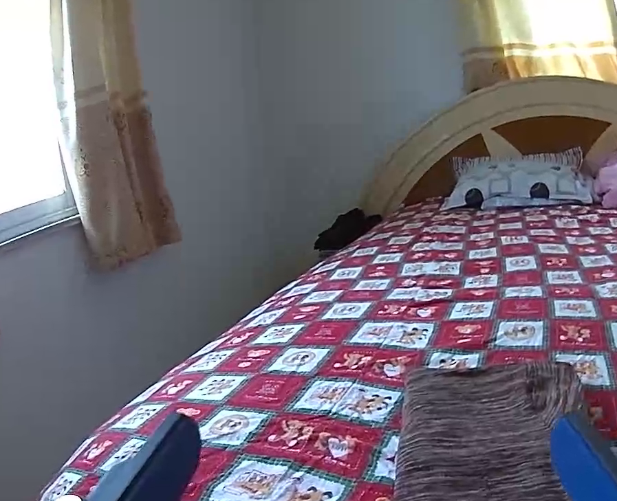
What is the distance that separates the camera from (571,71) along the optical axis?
59.00 inches

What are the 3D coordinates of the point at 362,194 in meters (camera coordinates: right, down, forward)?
(0.269, -0.290, 2.130)

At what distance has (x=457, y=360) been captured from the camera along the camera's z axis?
1.835ft

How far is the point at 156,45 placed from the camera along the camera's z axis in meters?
1.53

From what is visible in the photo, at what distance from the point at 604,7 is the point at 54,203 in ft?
7.69

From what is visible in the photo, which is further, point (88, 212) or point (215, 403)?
point (88, 212)

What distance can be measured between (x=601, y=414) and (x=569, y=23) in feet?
5.99

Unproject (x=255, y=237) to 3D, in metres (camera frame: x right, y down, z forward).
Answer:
(-0.260, -0.066, 2.055)

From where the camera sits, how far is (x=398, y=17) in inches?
71.97

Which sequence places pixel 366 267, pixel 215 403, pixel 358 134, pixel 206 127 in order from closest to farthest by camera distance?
1. pixel 215 403
2. pixel 366 267
3. pixel 206 127
4. pixel 358 134

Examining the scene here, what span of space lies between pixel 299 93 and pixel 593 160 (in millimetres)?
1498

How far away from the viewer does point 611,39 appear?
1343mm

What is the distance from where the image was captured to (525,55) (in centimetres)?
156.8

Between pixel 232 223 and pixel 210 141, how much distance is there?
390 millimetres

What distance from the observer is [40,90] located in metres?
1.18

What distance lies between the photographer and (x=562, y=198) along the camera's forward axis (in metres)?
1.37

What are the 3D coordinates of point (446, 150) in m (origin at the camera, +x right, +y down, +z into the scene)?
(0.627, -0.475, 1.848)

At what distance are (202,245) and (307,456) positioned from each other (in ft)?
4.68

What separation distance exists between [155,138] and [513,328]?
145.9 centimetres

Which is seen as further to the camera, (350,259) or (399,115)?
(399,115)

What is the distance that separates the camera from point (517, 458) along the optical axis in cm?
31.9

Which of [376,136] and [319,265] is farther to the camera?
[376,136]

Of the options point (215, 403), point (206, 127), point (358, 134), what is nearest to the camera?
point (215, 403)
